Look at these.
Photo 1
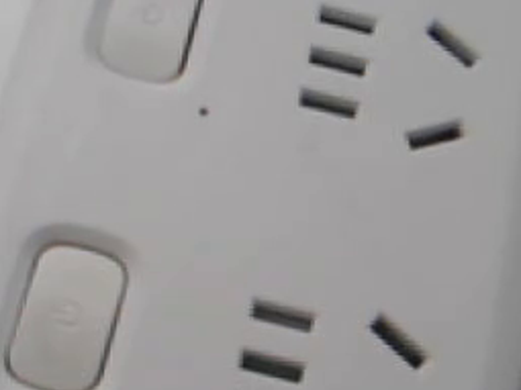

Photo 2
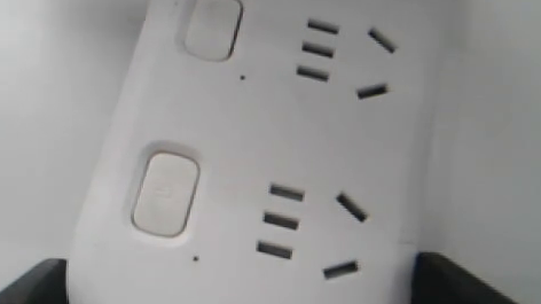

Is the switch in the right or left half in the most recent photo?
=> left
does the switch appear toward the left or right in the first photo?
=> left
